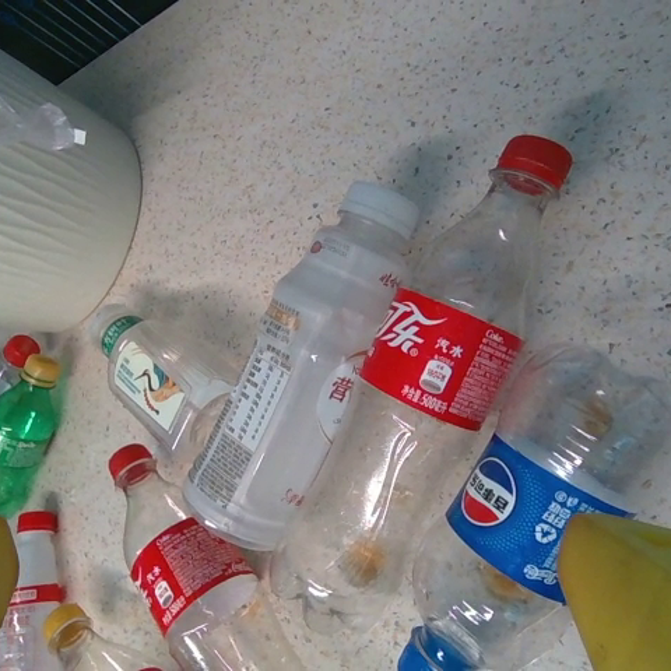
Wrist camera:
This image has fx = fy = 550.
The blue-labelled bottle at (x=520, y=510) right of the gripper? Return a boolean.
true
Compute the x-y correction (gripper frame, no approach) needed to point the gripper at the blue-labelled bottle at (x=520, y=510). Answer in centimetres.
Shift 8.7 cm right and 7.0 cm down.
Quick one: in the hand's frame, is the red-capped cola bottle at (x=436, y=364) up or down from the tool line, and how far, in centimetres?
It's 3.8 cm down in the gripper's frame.
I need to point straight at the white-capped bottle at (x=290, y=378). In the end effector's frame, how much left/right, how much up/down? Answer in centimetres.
It's 0.4 cm right and 6.5 cm down.
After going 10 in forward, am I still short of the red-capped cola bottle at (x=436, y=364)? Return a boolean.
false
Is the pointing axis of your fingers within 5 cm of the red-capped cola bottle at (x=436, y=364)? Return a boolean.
false
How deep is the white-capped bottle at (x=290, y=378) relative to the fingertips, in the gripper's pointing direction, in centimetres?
That'd be 16.8 cm.
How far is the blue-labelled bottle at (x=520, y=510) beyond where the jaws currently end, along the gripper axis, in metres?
The blue-labelled bottle at (x=520, y=510): 0.082 m.
